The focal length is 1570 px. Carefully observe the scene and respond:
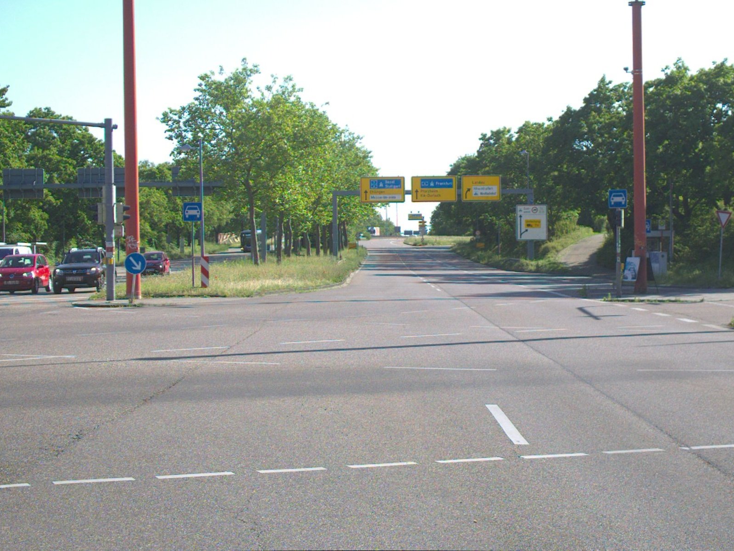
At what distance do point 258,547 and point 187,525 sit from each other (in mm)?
832

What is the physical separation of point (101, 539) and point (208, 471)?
8.35ft

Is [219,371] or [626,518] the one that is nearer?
[626,518]

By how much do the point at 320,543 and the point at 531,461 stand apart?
3.60 meters

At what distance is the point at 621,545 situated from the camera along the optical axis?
8.47 m

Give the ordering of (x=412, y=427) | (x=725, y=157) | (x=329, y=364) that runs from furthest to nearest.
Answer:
(x=725, y=157)
(x=329, y=364)
(x=412, y=427)

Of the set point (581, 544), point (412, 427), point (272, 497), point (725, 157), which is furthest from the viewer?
point (725, 157)

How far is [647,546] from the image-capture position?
27.3 ft

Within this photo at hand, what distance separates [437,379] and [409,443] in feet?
20.0

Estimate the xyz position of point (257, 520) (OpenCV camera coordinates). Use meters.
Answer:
(-0.65, 1.43, 9.28)

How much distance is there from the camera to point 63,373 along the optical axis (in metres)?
19.4

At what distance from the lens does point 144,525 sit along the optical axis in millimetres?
9030

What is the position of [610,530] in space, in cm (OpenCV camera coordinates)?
(138, 143, 889)

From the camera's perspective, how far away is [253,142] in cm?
7912

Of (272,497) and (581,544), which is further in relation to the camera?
(272,497)

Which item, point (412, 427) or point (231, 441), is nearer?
point (231, 441)

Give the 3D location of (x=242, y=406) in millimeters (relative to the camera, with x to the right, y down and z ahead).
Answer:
(-1227, 1278, 15475)

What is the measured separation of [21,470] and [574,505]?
4043 millimetres

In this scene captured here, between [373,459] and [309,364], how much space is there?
8.91 m

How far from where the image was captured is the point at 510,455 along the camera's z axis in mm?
12017

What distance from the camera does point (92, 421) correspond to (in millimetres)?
14168

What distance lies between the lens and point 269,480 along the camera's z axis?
10.7m

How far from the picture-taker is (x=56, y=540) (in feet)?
28.1
